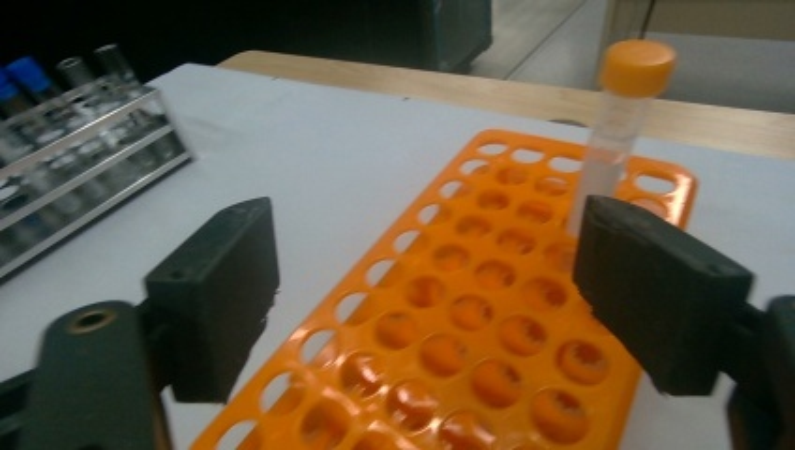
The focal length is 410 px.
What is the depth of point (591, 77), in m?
1.73
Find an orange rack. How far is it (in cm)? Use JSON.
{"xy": [450, 353], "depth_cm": 15.7}
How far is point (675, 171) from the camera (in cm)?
20.8
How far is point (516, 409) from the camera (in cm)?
13.8
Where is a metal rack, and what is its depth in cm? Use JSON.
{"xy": [36, 225], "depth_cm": 31.6}
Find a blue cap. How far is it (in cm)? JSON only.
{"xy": [29, 75], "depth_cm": 28.7}
